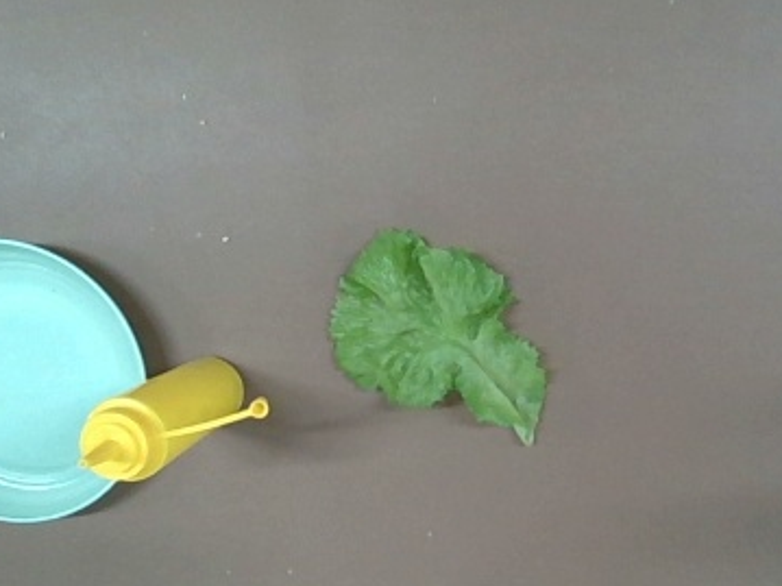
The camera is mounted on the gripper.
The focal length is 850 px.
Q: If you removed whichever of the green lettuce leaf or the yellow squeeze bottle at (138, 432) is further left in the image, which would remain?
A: the green lettuce leaf
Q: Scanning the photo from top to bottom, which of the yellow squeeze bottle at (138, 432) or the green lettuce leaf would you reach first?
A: the green lettuce leaf
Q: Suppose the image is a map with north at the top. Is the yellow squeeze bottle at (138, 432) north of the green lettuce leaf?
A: no
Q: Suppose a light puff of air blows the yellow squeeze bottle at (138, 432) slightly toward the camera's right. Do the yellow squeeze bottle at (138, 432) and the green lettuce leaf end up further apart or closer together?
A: closer together
